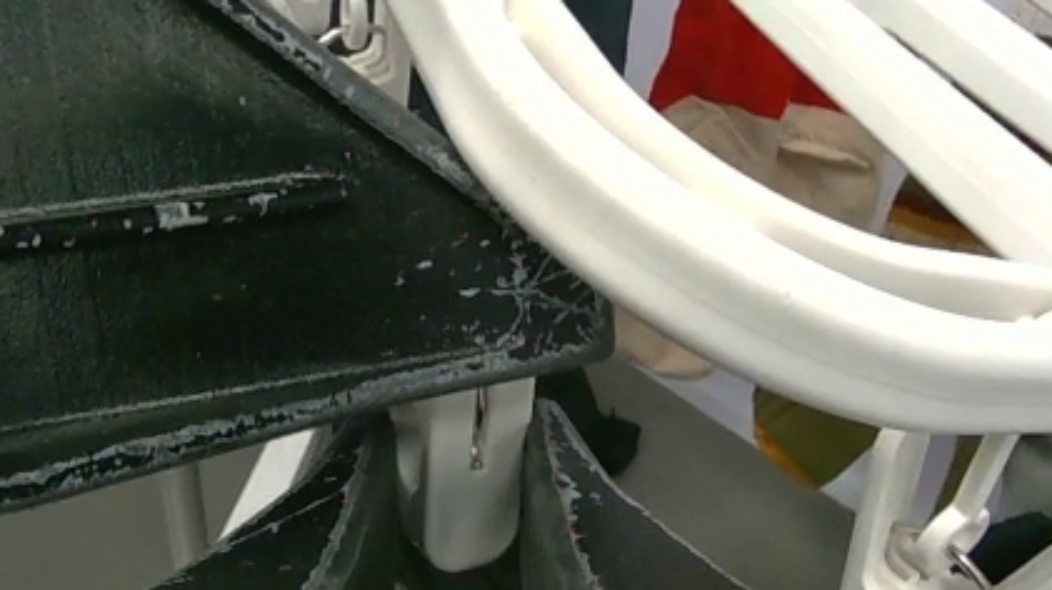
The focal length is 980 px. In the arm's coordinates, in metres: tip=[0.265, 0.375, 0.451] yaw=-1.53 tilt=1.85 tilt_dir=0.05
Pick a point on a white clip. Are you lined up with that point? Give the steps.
White clip: pixel (471, 446)
Where the gripper would land if lowered vertically: (464, 423)
Error right in the image: about 0.000 m
Error up in the image: about -0.019 m
Image right, in the arm's axes = (cos(yaw), sin(yaw)) = (cos(-1.53), sin(-1.53)) = (0.041, -0.999)
Image up, in the arm's axes = (-sin(yaw), cos(yaw)) = (0.999, 0.041)
Move = error right * image right + error up * image up = 0.000 * (0.041, -0.999) + (-0.019) * (0.999, 0.041) = (-0.019, -0.001) m
Target = tip + move = (0.265, 0.375) + (-0.019, -0.001) = (0.246, 0.374) m
Distance to move = sqrt((-0.019)^2 + (-0.001)^2) = 0.019 m
Lined up (within 0.02 m)? 0.019 < 0.02, so yes
